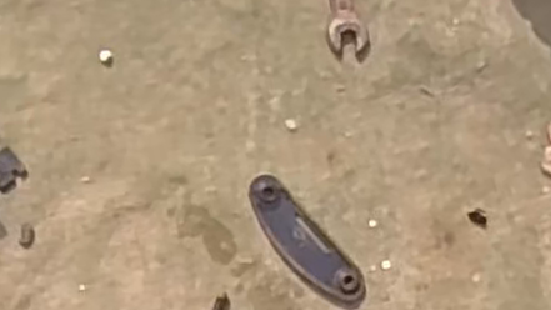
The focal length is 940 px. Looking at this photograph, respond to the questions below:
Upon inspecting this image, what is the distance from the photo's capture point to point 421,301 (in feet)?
1.80

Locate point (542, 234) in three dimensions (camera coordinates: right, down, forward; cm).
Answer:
(15.6, 4.7, 57.7)

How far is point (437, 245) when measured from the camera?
0.55 metres

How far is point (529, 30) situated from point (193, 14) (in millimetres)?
197

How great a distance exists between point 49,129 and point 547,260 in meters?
0.30

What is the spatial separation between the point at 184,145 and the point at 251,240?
6.5cm

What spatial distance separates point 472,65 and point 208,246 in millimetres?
186

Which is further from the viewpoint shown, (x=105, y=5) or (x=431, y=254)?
(x=431, y=254)

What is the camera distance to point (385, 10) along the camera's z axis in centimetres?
54.4

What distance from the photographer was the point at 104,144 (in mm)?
501

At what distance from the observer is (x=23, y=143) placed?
1.604 ft

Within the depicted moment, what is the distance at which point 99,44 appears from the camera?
50.1cm

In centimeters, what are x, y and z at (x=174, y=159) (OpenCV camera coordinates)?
(-5.5, 0.2, 51.0)

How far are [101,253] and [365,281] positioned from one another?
151 millimetres

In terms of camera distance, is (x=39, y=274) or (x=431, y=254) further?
(x=431, y=254)

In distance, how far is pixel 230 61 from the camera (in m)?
0.52

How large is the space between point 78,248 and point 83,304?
0.03m

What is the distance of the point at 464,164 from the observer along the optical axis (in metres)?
0.56

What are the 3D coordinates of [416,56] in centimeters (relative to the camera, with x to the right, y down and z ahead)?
(7.9, -5.5, 54.8)

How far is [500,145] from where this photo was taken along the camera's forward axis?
0.57 m
